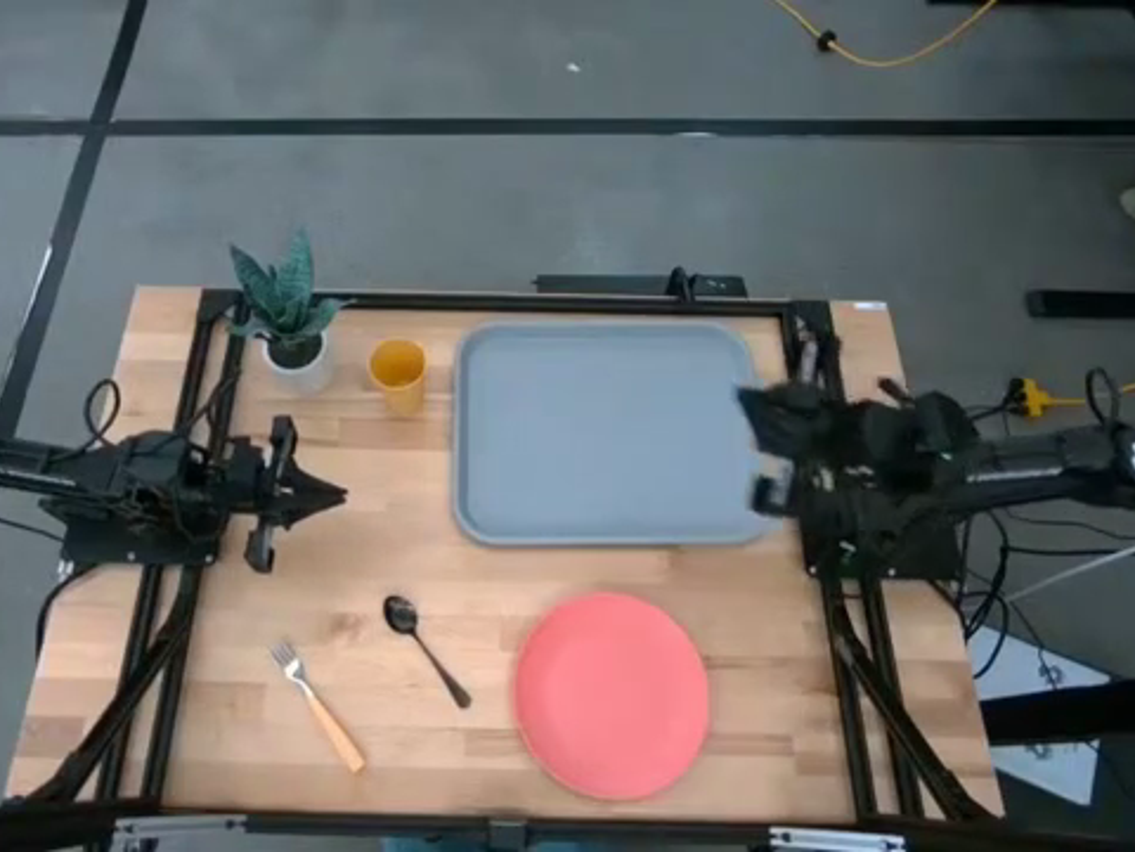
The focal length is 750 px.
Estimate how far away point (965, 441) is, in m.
0.693
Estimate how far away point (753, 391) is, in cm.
69.8
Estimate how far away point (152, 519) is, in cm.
90.6
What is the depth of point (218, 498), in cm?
84.3
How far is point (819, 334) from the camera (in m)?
0.736
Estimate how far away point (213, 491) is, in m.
0.848
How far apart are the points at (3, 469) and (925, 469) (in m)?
0.994
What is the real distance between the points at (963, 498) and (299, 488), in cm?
77.2
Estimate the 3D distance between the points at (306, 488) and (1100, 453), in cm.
83.6
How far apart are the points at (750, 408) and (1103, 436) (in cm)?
37.4
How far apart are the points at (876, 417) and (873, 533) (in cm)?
29.7
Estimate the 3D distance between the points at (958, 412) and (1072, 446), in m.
0.156
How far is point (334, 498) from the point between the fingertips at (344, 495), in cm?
1.3
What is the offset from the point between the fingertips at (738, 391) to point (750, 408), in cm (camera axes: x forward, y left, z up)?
0.3, -1.2, -1.5
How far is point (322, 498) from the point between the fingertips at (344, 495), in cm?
2.5
